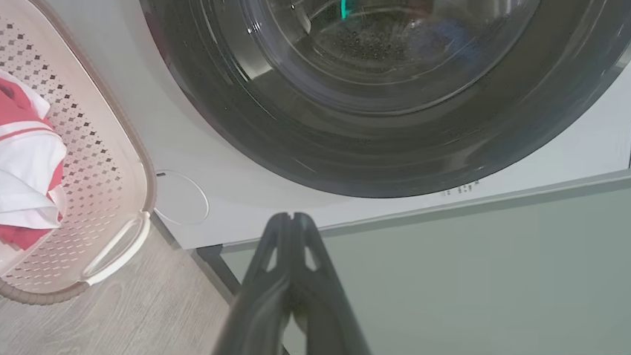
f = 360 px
the spot at pixel (380, 240) depth (cm): 60
nearer item, the spot at pixel (426, 313) vs the spot at pixel (478, 16): spot at pixel (478, 16)
the spot at pixel (178, 290) distance from lens (cm): 70
the spot at pixel (178, 290)–the spot at pixel (426, 313) distance (cm): 48
viewer distance to the spot at pixel (346, 118) (cm): 47
